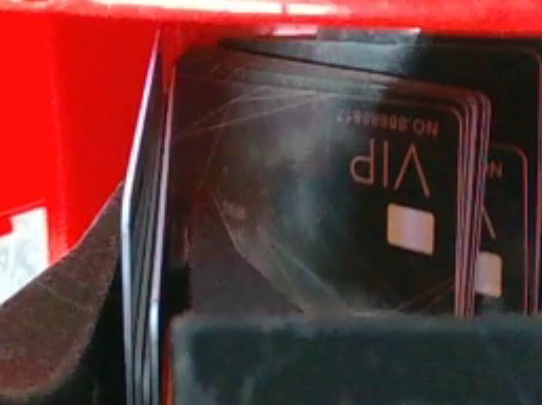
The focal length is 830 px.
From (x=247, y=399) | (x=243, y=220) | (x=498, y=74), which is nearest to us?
(x=247, y=399)

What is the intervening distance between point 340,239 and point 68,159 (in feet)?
0.240

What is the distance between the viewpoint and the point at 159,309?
93 millimetres

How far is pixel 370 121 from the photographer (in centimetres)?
17.4

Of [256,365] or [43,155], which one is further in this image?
[43,155]

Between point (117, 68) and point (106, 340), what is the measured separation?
5.37 inches

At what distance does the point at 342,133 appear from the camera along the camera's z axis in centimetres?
17.9

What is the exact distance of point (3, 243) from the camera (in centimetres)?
28.2

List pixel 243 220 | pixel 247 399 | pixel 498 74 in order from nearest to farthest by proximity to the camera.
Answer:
pixel 247 399
pixel 498 74
pixel 243 220

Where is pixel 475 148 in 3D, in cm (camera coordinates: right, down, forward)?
(3.9, -1.1, 16.3)

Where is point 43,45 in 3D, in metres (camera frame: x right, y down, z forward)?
(-0.058, -0.040, 0.204)

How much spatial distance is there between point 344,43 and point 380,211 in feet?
0.119

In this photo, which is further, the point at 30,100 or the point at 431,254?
the point at 30,100

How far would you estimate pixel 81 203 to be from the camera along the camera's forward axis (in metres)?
0.212

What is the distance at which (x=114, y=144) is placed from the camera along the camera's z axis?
0.214 metres

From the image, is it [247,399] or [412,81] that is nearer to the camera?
[247,399]

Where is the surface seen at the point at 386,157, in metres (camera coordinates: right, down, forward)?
(0.024, -0.010, 0.174)

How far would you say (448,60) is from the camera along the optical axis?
0.536 feet

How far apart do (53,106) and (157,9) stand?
0.307 feet

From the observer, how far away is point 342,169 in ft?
0.594

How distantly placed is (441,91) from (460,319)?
0.435ft

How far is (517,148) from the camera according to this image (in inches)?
6.33

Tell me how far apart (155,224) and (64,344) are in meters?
0.044
